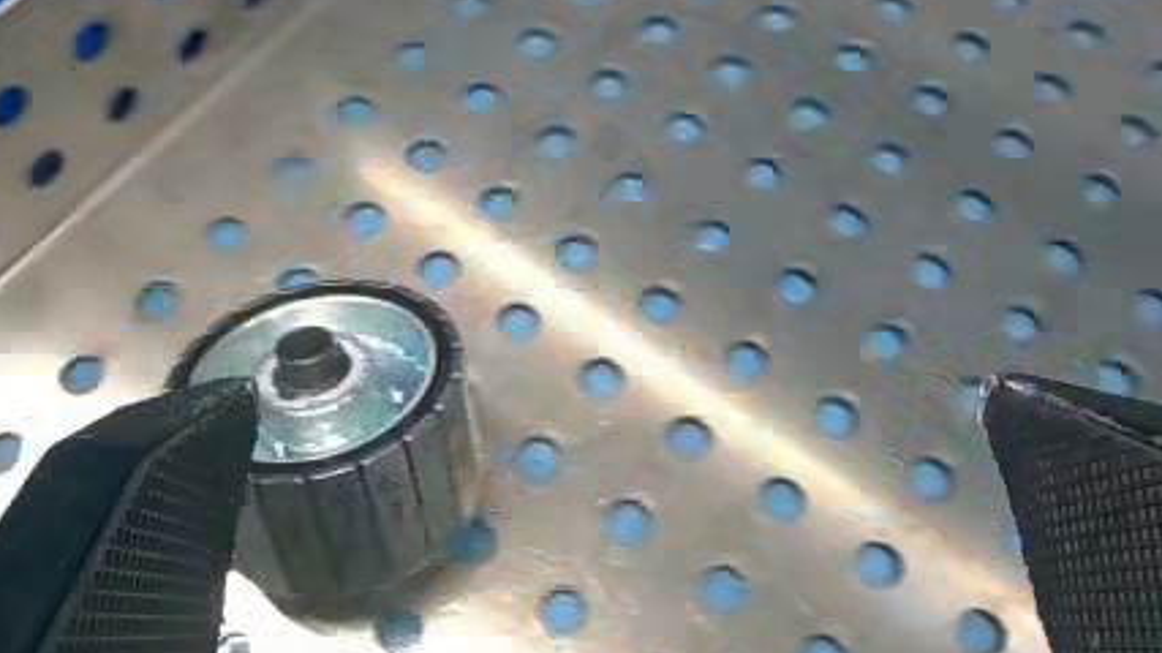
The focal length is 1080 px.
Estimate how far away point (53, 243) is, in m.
0.181
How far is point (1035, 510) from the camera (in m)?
0.094
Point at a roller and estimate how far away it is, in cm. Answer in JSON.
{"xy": [336, 425], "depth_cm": 14.0}
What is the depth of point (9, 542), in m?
0.070
